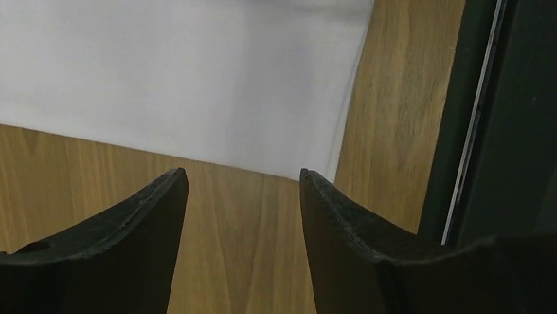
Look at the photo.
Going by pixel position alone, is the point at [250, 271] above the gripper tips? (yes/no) No.
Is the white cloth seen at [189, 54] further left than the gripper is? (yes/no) Yes.
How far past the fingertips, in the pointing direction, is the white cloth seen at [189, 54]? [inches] 3.2 inches or so.
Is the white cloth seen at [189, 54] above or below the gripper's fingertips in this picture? The white cloth seen at [189, 54] appears above the gripper's fingertips in the picture.
